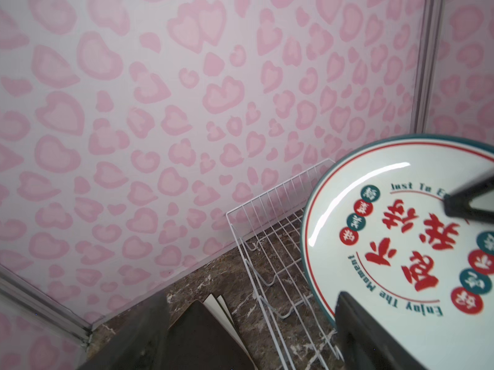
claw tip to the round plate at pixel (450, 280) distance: 7 inches
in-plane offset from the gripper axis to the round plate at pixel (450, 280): 7 inches to the right / 2 inches down
